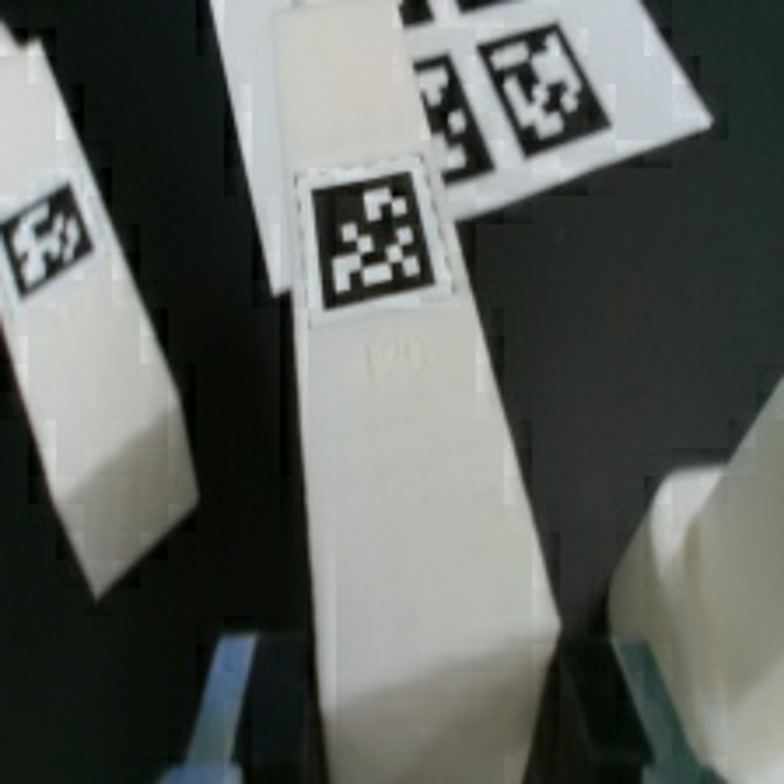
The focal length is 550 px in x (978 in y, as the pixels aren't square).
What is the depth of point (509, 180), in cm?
23.0
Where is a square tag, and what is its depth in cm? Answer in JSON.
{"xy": [372, 232], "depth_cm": 10.4}
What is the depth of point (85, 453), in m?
0.131
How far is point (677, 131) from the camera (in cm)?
25.7
